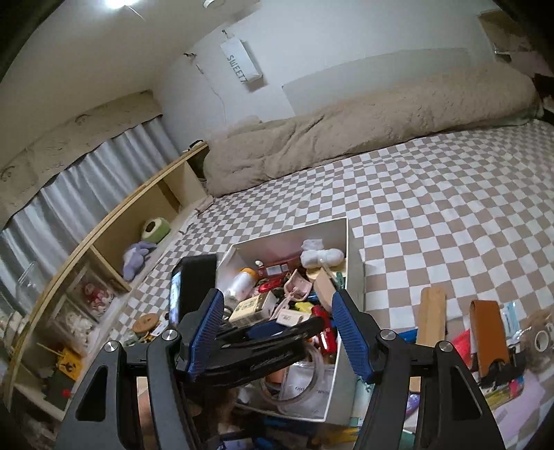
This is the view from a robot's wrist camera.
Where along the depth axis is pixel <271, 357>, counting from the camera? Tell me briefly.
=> About 138 mm from the camera.
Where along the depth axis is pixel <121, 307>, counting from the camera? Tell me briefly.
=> About 633 mm from the camera.
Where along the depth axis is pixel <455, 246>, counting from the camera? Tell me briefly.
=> About 304 mm from the camera.
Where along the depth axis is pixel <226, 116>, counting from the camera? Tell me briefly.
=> About 1153 mm from the camera.
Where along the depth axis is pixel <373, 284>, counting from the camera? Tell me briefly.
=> About 351 mm from the camera.
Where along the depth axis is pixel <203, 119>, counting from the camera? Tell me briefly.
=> About 1197 mm from the camera.
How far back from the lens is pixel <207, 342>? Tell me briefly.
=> 80 mm from the camera.
